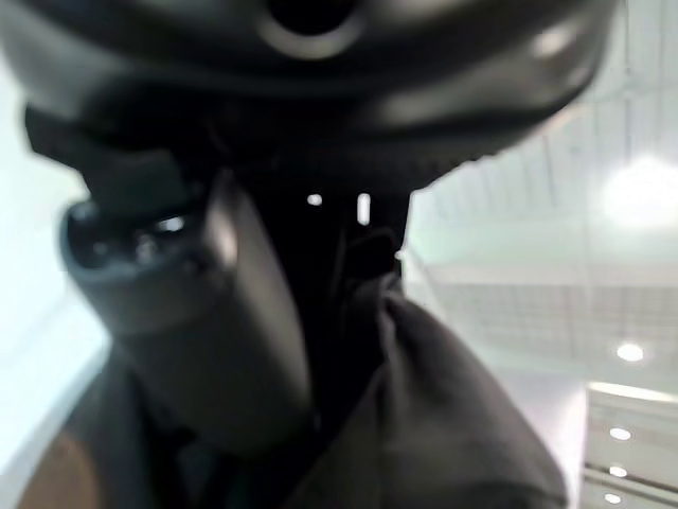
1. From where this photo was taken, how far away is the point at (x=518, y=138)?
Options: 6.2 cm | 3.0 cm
6.2 cm
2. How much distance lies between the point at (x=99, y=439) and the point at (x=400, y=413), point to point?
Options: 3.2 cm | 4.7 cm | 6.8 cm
6.8 cm
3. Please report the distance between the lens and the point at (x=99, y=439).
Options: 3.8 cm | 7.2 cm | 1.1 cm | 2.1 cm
7.2 cm
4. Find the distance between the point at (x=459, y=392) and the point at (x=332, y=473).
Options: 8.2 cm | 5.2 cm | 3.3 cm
3.3 cm
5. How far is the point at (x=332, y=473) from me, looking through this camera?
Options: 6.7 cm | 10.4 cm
6.7 cm
